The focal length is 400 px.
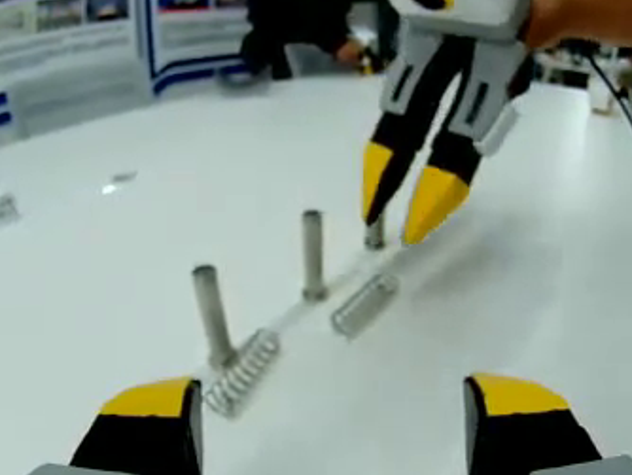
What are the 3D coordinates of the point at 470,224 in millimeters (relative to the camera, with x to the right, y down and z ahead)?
(136, -10, 337)

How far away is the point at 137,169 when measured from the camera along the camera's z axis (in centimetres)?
50.7

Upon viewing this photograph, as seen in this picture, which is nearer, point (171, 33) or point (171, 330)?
point (171, 330)

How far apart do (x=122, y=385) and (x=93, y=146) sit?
604 millimetres

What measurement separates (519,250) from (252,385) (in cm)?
22.6

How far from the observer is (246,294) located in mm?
262

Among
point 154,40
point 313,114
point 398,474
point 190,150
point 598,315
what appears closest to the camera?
point 398,474

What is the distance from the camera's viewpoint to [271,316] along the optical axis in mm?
242

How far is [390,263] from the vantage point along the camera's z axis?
0.948ft

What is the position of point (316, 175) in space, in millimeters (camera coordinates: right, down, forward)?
(1, -71, 456)

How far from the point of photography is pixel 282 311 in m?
0.245

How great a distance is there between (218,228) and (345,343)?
0.177m

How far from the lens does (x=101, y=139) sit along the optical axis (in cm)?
70.2

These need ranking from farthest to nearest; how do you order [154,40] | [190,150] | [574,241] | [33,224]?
[154,40], [190,150], [33,224], [574,241]

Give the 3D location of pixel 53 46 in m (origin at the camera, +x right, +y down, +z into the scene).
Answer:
(-1.365, -0.937, 1.567)

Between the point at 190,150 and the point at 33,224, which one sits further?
the point at 190,150

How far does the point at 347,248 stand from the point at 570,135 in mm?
583

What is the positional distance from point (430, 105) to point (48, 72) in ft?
6.993

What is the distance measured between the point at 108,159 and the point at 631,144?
929 millimetres

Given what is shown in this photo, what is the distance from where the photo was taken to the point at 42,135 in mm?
819

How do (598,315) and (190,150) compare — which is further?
(190,150)

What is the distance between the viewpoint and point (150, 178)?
0.470 m

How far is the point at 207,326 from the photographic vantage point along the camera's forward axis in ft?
0.626
